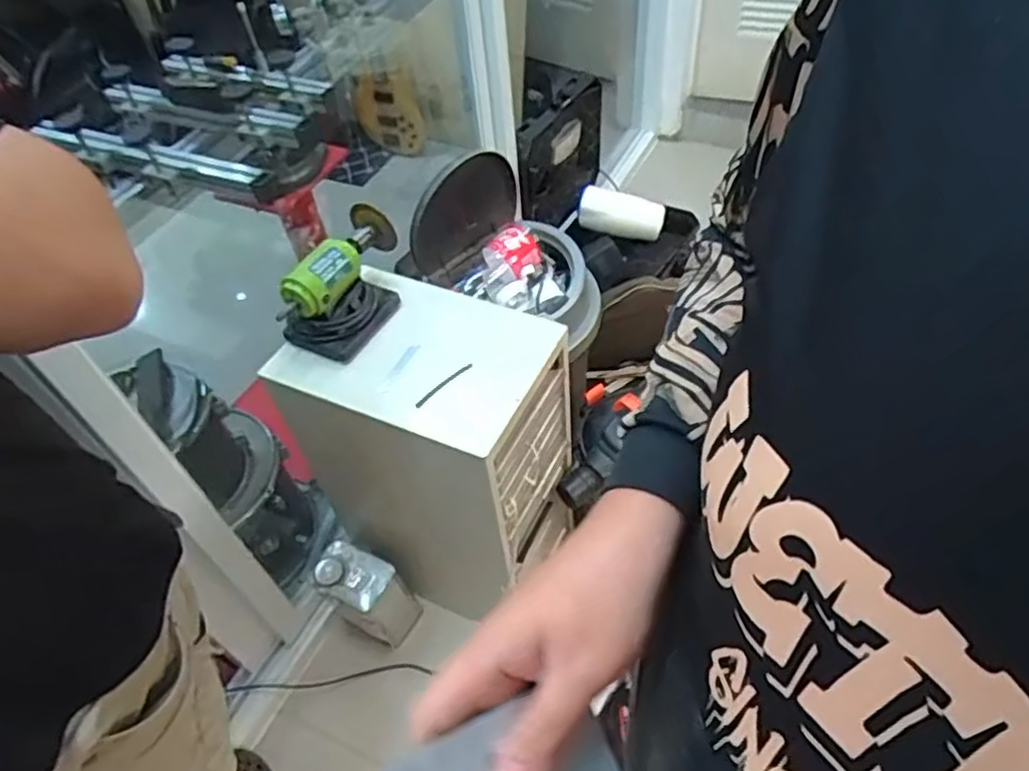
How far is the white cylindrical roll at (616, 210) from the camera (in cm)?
188.4
